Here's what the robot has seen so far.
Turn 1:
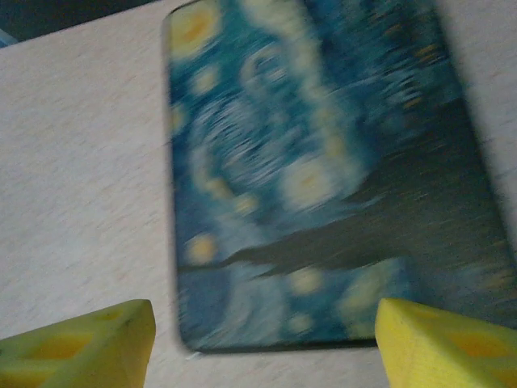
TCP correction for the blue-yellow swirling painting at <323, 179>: 32 millimetres to the right, then 6 millimetres up
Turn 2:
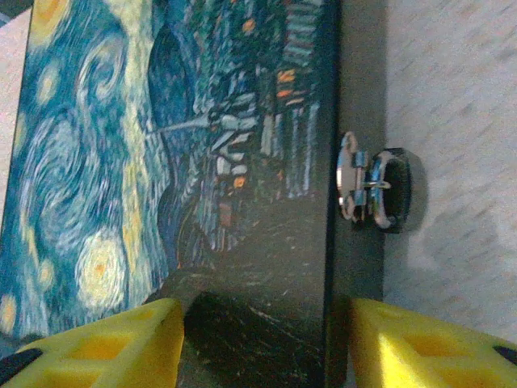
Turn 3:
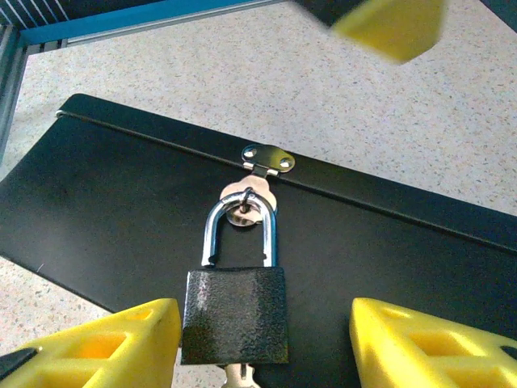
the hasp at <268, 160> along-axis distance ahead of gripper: 57 millimetres
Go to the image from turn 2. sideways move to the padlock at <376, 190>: 37 millimetres to the right
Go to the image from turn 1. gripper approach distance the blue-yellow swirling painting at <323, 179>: 89 millimetres
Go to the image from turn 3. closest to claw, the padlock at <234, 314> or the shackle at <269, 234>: The padlock
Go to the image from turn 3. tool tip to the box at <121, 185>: 84 millimetres
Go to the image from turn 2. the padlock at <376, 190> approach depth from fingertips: 26 millimetres
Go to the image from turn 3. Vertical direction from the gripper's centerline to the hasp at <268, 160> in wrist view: Up
